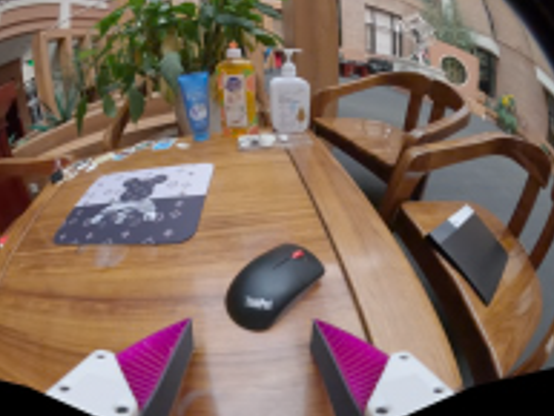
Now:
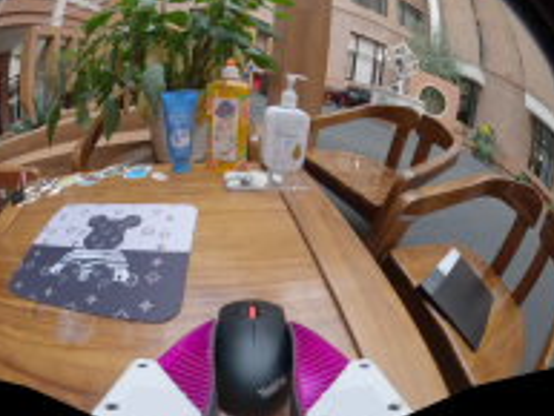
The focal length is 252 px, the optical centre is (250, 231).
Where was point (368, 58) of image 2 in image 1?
[386, 30]
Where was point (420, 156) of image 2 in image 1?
[434, 119]
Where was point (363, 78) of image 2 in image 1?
[383, 50]
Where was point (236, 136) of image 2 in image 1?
[245, 105]
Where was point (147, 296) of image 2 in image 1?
[170, 227]
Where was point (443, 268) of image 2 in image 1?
[454, 221]
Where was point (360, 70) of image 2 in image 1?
[380, 42]
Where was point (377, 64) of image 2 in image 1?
[396, 35]
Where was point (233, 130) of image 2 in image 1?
[242, 101]
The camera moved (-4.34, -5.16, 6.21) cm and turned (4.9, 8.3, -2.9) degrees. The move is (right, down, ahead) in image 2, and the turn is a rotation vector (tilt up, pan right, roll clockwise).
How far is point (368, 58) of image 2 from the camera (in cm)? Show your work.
Same point in image 1: (386, 30)
Lens distortion: too large to triangulate
Estimated depth: about 586.9 cm
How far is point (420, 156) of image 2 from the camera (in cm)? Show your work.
Same point in image 1: (434, 119)
Lens distortion: too large to triangulate
Estimated depth: about 103.1 cm
